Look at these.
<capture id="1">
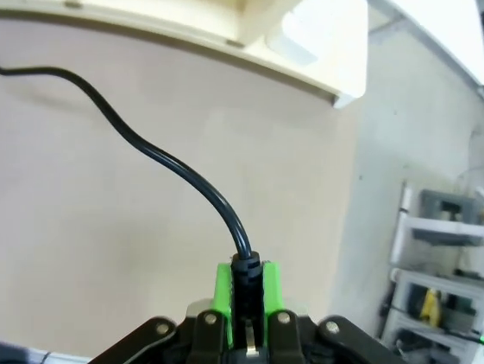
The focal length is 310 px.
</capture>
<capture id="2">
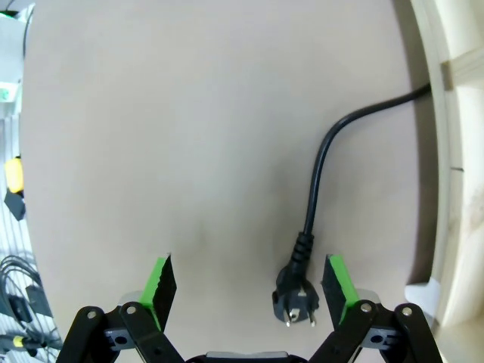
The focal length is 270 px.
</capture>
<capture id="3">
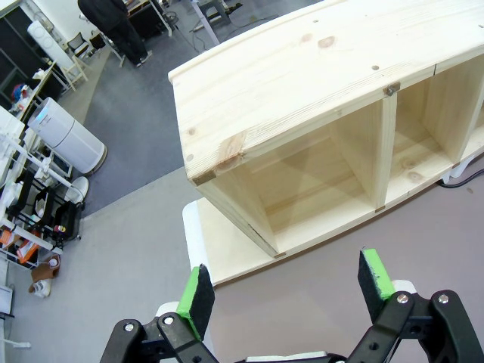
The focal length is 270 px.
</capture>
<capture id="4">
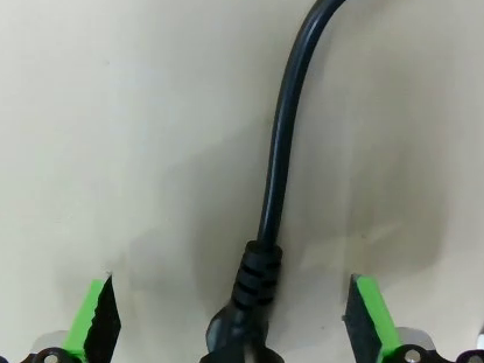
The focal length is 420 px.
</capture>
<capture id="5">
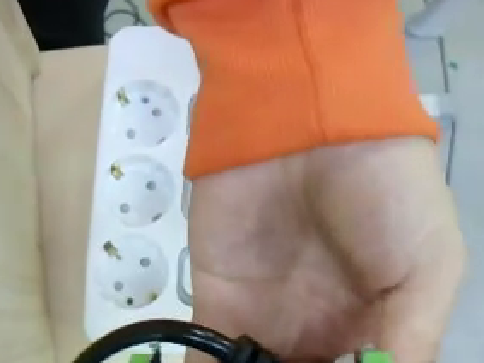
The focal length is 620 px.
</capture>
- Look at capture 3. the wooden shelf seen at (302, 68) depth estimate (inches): 10.2
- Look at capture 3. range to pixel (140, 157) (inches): 87.2
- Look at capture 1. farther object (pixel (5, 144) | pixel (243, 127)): pixel (243, 127)
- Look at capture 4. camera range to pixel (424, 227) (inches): 5.8
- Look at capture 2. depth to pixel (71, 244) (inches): 9.5
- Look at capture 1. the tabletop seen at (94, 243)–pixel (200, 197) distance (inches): 5.5
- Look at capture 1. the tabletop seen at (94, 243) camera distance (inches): 13.0
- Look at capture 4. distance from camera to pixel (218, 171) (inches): 5.6
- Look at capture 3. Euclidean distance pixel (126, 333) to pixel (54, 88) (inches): 201.8
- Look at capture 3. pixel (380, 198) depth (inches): 15.7
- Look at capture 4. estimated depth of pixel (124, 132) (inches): 5.4
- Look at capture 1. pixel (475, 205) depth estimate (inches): 60.0
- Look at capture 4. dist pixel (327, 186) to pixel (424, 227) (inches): 1.6
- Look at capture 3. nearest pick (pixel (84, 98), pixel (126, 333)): pixel (126, 333)
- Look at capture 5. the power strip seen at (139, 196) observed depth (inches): 12.5
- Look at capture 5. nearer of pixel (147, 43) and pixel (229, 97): pixel (229, 97)
